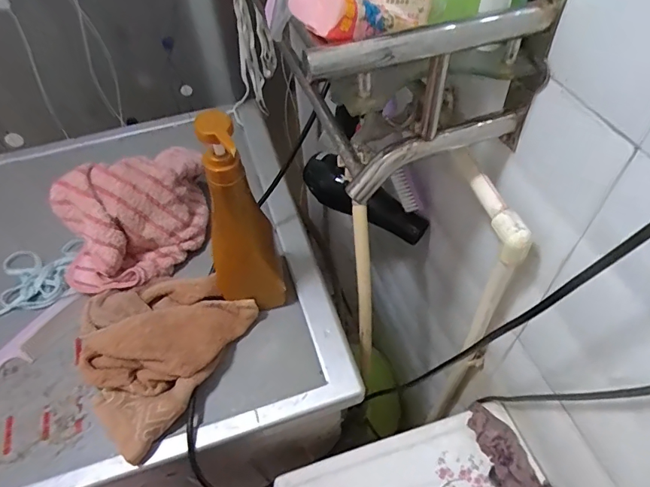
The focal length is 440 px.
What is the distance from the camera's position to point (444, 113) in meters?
0.531

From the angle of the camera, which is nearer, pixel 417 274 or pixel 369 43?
pixel 369 43

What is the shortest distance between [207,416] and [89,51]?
88.8 centimetres

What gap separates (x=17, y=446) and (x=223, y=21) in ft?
2.999

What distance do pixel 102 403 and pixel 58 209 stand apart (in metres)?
0.259

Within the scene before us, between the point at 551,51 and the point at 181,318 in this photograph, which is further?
the point at 181,318

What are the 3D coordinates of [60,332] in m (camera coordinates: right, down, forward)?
(-0.358, 0.121, 0.598)

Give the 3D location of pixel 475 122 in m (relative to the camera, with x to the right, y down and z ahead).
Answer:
(0.146, -0.117, 0.429)

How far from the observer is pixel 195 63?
108.5 cm

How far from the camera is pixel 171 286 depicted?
56.9 centimetres

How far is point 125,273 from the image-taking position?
1.947ft

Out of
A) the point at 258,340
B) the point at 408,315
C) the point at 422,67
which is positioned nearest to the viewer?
the point at 422,67

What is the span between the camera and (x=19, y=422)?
52.5cm

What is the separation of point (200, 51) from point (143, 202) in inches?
25.22

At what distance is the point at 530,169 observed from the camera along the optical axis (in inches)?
17.13

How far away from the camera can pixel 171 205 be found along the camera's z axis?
24.66 inches

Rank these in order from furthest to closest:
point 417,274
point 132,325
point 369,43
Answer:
point 417,274
point 132,325
point 369,43

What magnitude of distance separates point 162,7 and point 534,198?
0.895 meters

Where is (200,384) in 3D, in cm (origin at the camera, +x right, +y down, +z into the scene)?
(-14.7, 16.7, 52.1)

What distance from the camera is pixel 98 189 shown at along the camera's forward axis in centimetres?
57.3

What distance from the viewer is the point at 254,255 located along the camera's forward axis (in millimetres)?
537

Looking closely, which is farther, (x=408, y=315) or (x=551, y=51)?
(x=408, y=315)

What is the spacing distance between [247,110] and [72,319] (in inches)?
17.97
